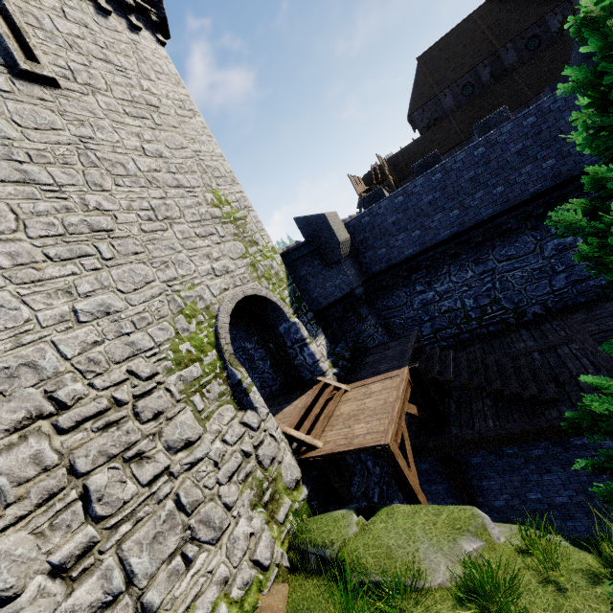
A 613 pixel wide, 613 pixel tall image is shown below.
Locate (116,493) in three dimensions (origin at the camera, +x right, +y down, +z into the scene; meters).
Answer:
(-2.66, 2.62, 4.28)

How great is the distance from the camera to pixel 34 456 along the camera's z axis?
387 centimetres

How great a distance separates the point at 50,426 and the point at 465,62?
43.3 metres

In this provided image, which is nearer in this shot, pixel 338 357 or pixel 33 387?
pixel 33 387

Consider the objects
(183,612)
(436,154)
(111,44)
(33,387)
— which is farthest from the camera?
(436,154)

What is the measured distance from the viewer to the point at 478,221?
1125cm

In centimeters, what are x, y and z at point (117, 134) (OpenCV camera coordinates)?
(-455, -414, 738)

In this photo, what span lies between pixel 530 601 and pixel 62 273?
8440mm

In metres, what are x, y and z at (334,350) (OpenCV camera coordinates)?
(1.08, 1.67, 11.77)

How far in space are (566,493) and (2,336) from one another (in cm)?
1247

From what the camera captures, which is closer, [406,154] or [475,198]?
[475,198]

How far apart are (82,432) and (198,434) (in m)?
1.91

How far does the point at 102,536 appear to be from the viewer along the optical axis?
3.99 metres

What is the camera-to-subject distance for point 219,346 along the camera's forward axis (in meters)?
7.22

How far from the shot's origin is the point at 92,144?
672cm

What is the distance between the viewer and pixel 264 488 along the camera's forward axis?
20.1 feet

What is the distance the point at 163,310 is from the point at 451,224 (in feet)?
34.5

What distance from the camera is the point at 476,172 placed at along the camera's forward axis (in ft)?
35.7

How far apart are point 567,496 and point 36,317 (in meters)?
12.4

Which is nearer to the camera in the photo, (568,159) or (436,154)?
(568,159)

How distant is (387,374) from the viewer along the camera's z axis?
9.09 meters

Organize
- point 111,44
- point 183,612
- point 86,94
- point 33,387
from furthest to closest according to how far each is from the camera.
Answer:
point 111,44, point 86,94, point 33,387, point 183,612

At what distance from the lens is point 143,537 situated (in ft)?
13.8
